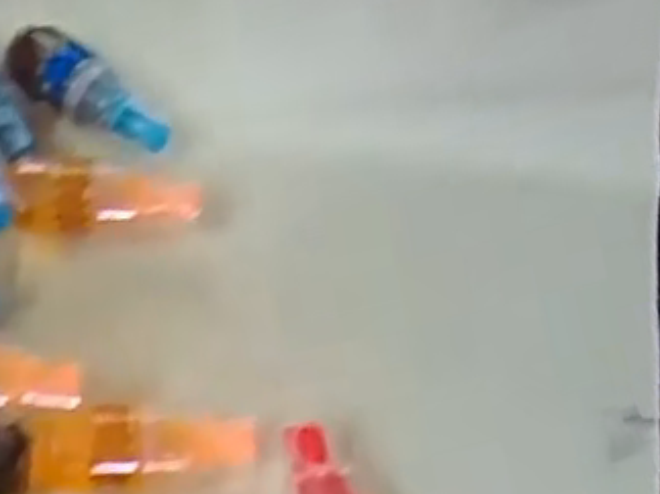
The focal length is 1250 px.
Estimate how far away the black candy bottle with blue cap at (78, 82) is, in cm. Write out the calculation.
Edges: (9, 44), (170, 139)
Actual size ≈ 7.8 cm
Apparent size = √((170 - 9)² + (139 - 44)²) = 187 px
Distance = focal length · actual size / apparent size = 1250 · 7.8 / 187 = 52.1 cm
